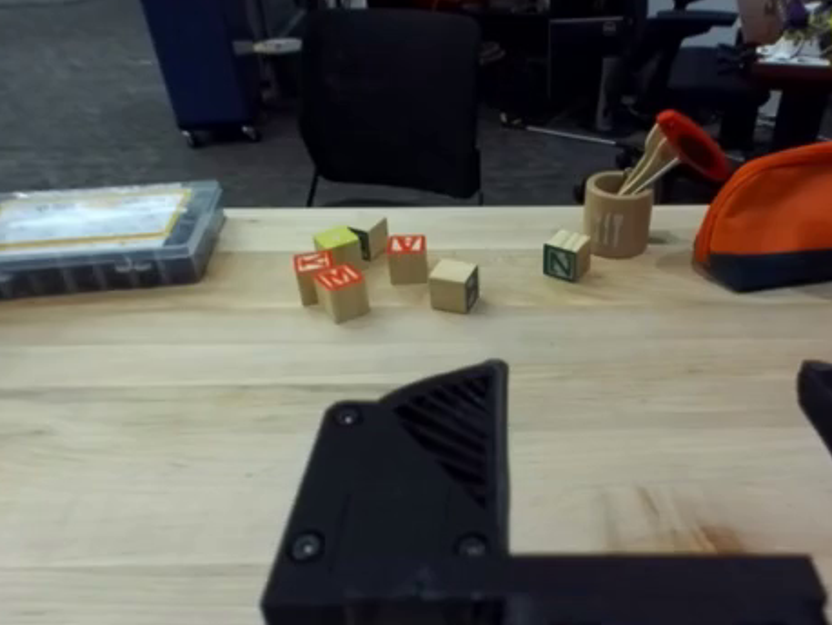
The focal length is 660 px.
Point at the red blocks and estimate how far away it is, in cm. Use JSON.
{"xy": [326, 273], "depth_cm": 50.7}
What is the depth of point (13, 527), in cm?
35.4
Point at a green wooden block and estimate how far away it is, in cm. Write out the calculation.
Position in the image: (565, 258)
Endpoints: (567, 231), (567, 280)
Size in the image = 280 - 231 = 49 px
True size: about 4.1 cm
Depth = focal length * true size / size in the image = 660 * 4.1 / 49 = 55.2 cm
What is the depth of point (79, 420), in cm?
42.0
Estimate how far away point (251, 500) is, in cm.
36.8
